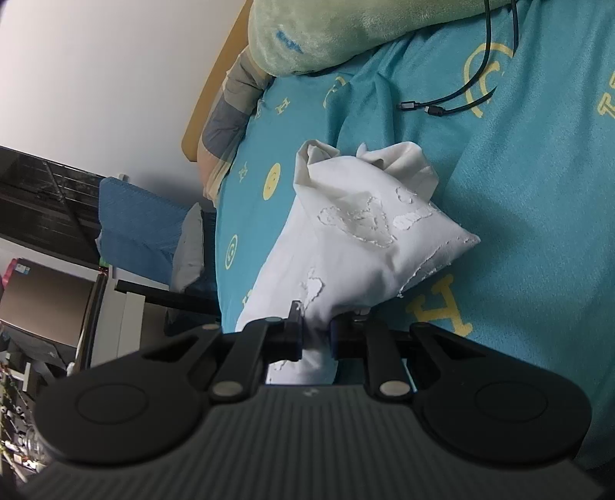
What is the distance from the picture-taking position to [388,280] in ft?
0.37

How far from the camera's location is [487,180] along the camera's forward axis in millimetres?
166

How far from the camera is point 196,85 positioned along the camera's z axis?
101.4 cm

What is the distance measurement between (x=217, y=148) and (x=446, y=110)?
2.413 ft

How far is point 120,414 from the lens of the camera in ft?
0.13

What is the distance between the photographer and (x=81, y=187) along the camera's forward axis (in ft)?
4.11

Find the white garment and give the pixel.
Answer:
(357, 246)

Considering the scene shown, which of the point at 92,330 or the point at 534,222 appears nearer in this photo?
the point at 534,222

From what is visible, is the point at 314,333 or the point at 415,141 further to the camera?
the point at 415,141

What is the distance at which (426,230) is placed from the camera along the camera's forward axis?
0.371ft

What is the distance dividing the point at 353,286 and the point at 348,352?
0.03m

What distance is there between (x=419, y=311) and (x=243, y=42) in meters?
1.06

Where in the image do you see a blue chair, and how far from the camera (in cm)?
(134,227), 123.3 cm

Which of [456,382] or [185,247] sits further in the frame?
[185,247]

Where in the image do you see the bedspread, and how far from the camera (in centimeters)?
[538,192], 13.2 centimeters

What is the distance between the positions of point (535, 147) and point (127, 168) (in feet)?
5.07

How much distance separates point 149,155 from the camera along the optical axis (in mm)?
1181

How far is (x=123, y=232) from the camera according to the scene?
4.122ft

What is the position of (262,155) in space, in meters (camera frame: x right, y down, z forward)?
(-0.108, -0.181, 0.589)

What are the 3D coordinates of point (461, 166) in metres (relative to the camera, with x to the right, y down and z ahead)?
(0.110, -0.054, 0.188)
